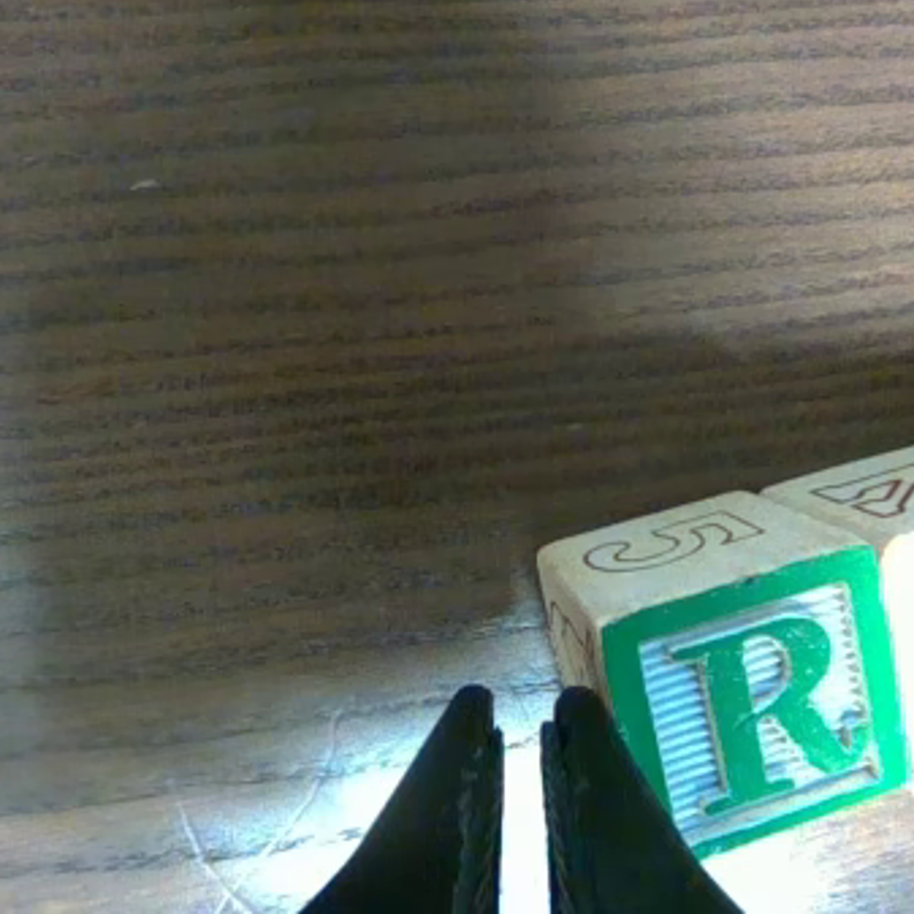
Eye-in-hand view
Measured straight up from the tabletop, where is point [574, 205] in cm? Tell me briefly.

Its height is 0.0 centimetres.

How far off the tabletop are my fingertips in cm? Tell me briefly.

The drop is 1.8 centimetres.

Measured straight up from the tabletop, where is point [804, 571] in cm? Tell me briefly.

Its height is 2.9 centimetres.

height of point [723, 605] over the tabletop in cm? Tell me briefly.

Its height is 2.9 centimetres.

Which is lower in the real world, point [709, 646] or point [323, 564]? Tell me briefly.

It's point [323, 564].

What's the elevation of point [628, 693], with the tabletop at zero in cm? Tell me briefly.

It's 3.0 centimetres up.

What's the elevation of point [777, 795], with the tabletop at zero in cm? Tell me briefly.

It's 3.0 centimetres up.

